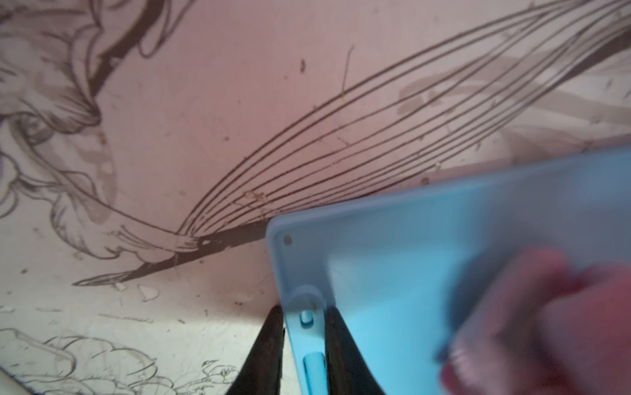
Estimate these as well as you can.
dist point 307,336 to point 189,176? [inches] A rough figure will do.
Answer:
3
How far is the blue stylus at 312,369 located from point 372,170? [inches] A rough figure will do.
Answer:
3
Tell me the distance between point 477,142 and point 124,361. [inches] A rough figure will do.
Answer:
6
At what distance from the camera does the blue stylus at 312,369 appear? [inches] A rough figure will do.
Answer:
4
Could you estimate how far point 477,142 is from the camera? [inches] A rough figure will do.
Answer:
3
